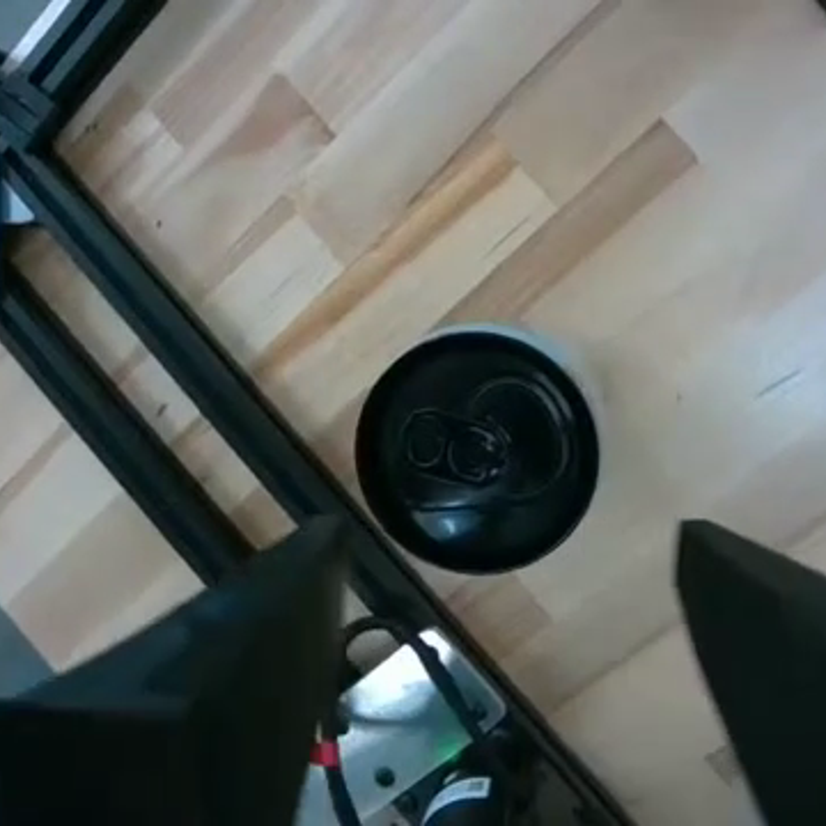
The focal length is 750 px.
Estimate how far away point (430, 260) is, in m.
0.316
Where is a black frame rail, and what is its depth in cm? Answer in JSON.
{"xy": [182, 349], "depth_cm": 32.6}
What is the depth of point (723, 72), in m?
0.283
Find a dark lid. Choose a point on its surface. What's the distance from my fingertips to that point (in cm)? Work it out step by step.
Where the fingertips would meet: at (513, 549), depth ~ 11.0 cm
Dark lid: at (478, 450), depth ~ 16.4 cm
Ahead = object depth - fingertip depth = 16.4 - 11.0 = 5.4 cm
Right of the fingertips ~ -0.3 cm
Down from the fingertips ~ -1.2 cm
Straight-line distance = sqrt(ahead**2 + right**2 + down**2) = sqrt(5.4**2 + (-0.3)**2 + (-1.2)**2) = 5.5 cm
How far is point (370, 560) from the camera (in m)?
0.323
